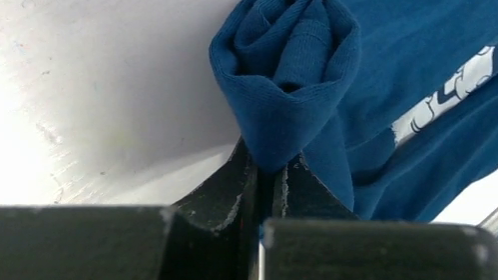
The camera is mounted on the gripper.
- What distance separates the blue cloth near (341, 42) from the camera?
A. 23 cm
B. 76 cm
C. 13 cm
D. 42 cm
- C
